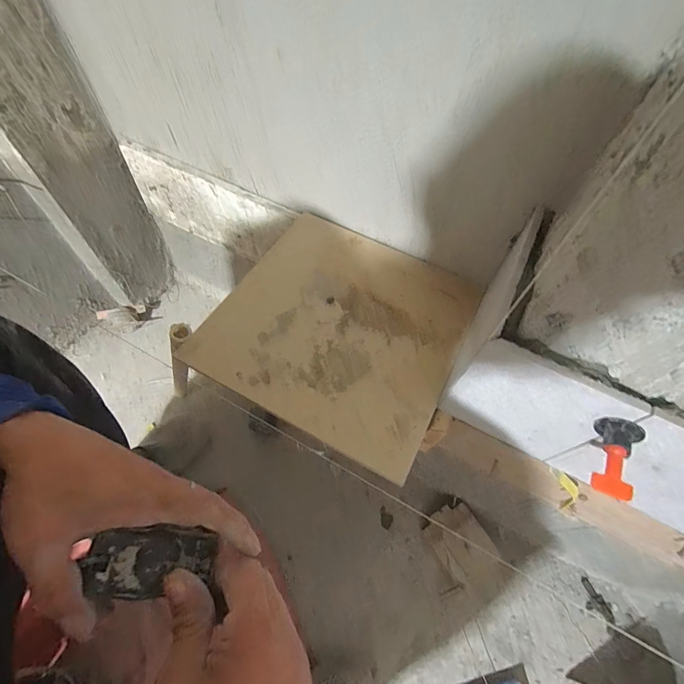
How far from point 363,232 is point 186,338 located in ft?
0.966

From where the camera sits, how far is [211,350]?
0.422 m

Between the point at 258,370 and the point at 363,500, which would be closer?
the point at 258,370

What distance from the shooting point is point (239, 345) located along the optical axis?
0.427 meters

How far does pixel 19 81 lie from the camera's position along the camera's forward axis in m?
0.510

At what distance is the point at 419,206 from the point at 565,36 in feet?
0.673

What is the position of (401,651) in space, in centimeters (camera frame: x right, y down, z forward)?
(10.1, 52.3, 59.7)

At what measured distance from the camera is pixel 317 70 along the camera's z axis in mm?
401

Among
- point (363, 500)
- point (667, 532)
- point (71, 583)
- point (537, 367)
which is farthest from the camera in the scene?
point (363, 500)

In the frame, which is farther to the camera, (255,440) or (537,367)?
(255,440)

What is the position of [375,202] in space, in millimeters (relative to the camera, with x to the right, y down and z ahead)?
(47, -193, 489)

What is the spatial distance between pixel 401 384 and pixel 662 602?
62.5cm

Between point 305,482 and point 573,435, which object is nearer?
point 573,435

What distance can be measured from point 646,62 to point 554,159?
8.8cm

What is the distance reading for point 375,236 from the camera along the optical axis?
0.531 m

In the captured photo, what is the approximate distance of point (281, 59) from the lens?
0.407 meters

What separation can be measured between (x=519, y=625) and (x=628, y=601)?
7.72 inches

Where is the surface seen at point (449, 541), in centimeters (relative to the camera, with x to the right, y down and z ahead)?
(19.9, 36.9, 65.3)

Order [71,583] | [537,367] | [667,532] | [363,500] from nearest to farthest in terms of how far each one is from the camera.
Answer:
[71,583]
[537,367]
[667,532]
[363,500]

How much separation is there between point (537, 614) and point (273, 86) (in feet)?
3.028

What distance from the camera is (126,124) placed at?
63.8cm

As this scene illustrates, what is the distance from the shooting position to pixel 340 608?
607 mm

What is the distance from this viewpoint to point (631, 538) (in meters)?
0.422
